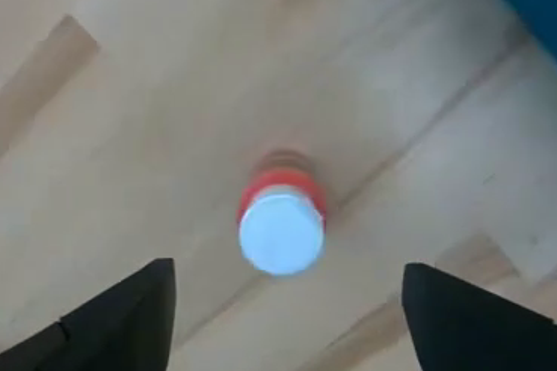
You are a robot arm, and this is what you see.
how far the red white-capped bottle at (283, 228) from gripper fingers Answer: approximately 0.045 m
